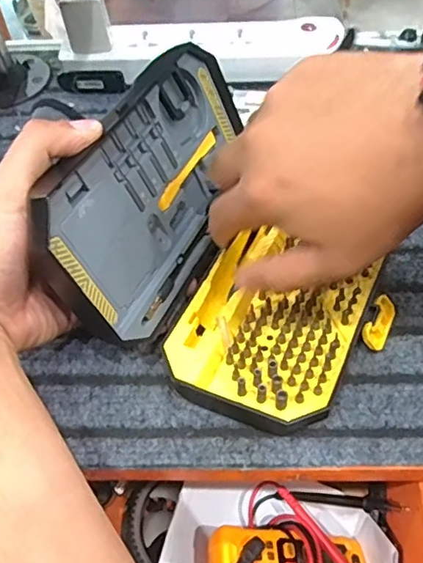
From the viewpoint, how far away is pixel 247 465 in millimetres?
302

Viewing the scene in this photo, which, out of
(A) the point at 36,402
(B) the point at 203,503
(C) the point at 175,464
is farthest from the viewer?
(B) the point at 203,503

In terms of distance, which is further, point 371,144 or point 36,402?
point 36,402

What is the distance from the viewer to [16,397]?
0.268m

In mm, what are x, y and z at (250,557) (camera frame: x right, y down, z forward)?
(25, 176, 339)

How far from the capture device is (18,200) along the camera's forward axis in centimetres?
28.0

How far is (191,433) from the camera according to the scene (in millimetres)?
318

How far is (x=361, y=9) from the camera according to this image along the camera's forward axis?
2.486 meters

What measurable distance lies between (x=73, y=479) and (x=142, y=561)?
166 mm

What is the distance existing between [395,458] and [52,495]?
0.599 feet

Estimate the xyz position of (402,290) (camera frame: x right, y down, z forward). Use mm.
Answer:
(131, 6, 373)

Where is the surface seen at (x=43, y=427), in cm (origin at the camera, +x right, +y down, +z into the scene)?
(-8.1, 7.1, 26.8)

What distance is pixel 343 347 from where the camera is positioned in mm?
325

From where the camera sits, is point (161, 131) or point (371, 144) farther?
point (161, 131)

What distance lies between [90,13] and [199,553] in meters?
0.447

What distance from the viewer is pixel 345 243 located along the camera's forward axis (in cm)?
24.2

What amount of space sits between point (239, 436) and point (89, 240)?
138 mm

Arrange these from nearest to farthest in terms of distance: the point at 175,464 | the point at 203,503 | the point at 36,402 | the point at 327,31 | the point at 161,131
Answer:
the point at 36,402, the point at 175,464, the point at 161,131, the point at 203,503, the point at 327,31

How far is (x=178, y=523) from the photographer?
1.268 feet

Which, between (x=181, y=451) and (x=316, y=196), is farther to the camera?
(x=181, y=451)

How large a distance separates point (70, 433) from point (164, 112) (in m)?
0.201

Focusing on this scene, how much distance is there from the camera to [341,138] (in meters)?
0.232

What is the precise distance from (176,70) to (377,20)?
255.5 cm
